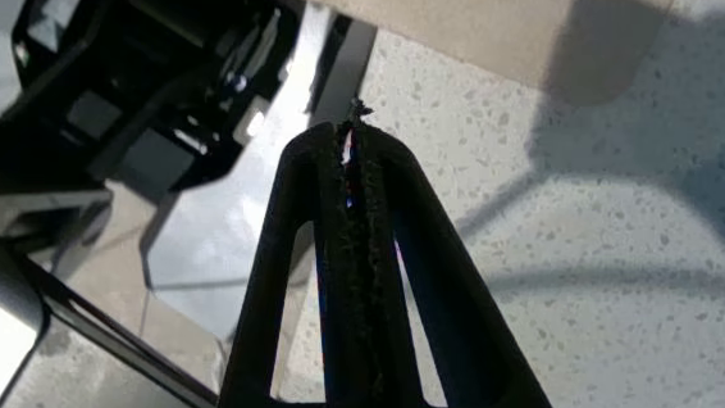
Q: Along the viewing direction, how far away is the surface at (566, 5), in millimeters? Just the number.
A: 307
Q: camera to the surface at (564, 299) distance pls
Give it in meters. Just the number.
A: 0.350
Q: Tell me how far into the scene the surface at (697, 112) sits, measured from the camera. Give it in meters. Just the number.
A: 0.315
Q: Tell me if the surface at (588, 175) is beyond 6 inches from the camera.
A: yes
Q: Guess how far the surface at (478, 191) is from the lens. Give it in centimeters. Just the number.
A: 33.8
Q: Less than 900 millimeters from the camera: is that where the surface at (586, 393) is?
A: yes
